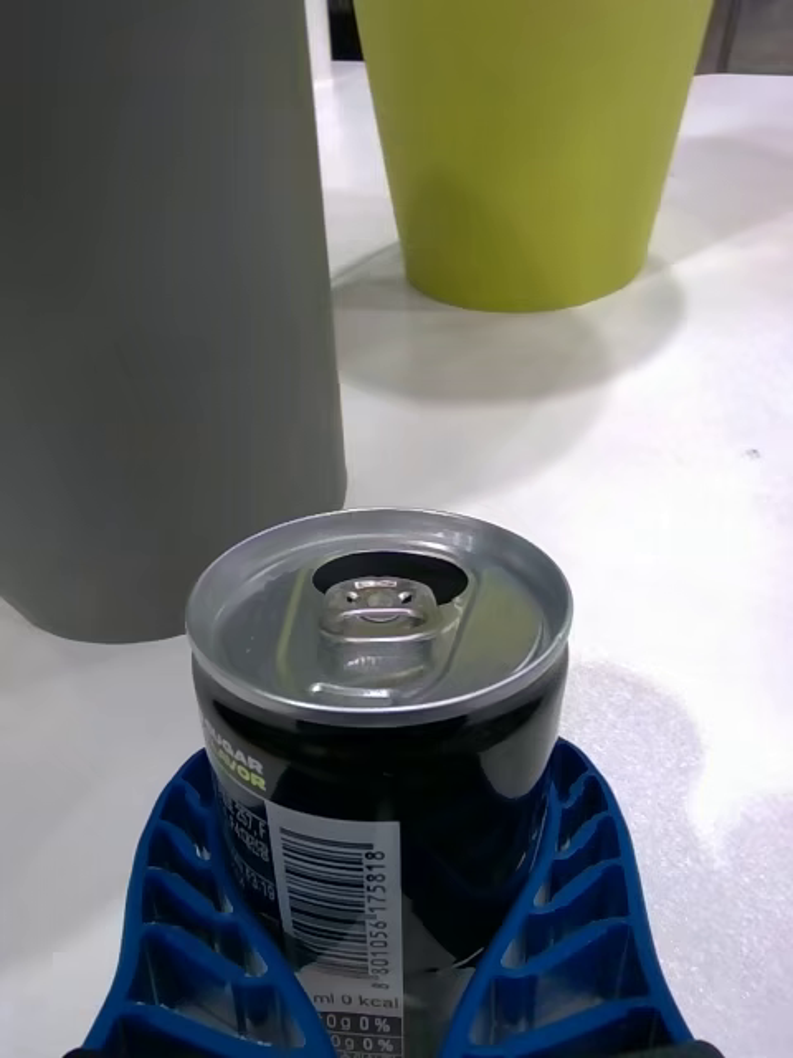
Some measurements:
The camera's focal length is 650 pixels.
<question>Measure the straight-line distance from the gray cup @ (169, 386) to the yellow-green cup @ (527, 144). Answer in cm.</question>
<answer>24.0 cm</answer>
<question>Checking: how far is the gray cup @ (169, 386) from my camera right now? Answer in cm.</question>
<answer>16.9 cm</answer>
